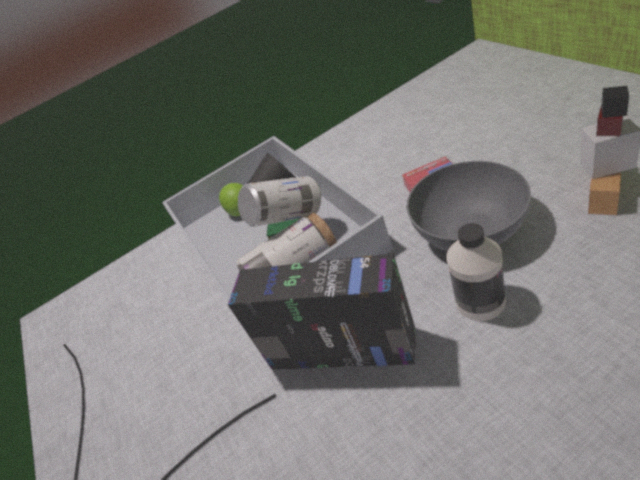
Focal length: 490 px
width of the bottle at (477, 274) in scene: 2.4 inches.
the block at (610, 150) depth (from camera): 26.4 inches.
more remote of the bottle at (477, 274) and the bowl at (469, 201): The bowl.
